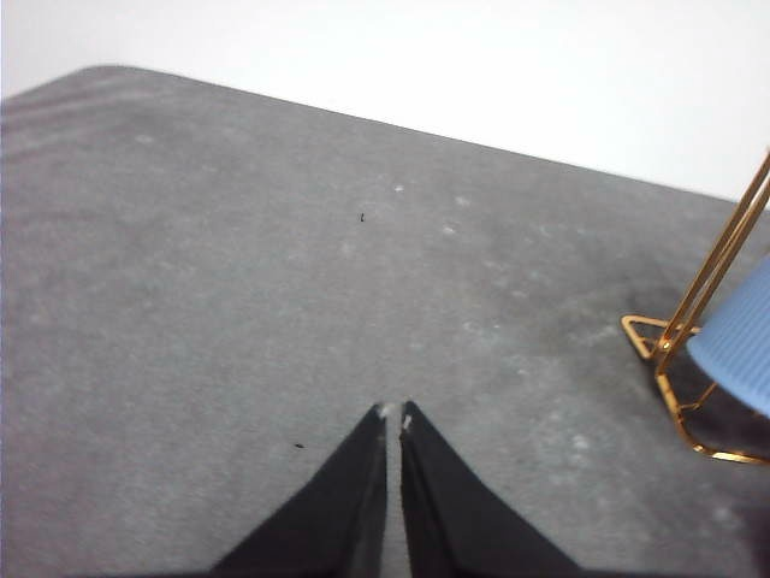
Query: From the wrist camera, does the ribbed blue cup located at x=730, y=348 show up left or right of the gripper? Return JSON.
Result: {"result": "right"}
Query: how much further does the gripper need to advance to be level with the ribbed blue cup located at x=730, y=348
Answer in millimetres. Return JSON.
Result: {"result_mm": 153}
